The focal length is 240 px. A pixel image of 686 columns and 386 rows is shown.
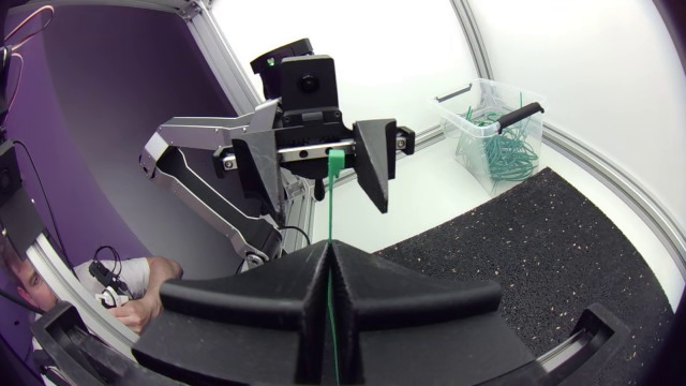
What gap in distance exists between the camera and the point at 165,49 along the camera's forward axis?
1502mm

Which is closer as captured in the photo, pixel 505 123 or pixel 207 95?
pixel 505 123

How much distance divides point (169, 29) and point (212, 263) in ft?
6.923

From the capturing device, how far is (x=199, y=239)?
4.569 feet

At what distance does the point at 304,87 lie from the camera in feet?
0.597

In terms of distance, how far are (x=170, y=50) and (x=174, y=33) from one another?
0.873 feet

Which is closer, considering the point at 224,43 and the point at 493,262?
the point at 493,262

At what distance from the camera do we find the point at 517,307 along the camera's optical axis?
0.754 ft

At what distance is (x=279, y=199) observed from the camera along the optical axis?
5.14 inches

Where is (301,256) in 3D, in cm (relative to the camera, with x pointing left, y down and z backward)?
(1.0, 2.5, -7.7)

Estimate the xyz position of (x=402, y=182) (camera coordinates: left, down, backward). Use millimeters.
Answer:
(-189, 5, -647)

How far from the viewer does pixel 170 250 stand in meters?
1.152

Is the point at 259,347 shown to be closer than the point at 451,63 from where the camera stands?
Yes

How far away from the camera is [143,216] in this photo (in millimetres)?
1050

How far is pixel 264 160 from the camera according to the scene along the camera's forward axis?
144 millimetres

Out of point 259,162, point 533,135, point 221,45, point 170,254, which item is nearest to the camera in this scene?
point 259,162

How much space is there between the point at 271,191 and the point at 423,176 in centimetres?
56.3

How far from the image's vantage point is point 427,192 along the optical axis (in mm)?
561

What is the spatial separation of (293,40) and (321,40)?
0.263 feet

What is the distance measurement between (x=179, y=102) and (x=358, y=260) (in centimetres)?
204.6

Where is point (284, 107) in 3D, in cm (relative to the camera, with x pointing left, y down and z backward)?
(4.0, -6.0, -19.1)

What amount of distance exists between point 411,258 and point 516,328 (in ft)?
0.762

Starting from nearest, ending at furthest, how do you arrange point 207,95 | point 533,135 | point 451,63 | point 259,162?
point 259,162 → point 533,135 → point 451,63 → point 207,95
